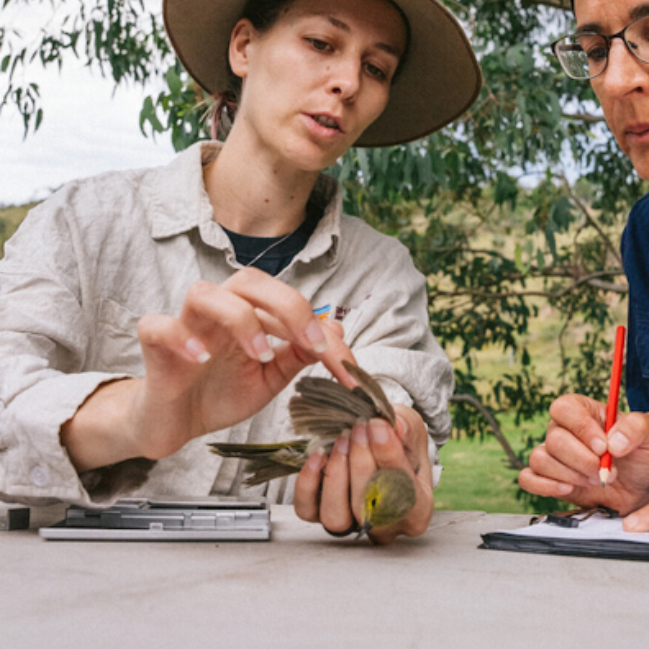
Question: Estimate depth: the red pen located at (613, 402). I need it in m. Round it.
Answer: 1.28 m

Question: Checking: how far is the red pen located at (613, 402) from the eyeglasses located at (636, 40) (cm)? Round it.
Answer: 35 cm

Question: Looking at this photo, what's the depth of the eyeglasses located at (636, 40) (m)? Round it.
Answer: 1.44 m

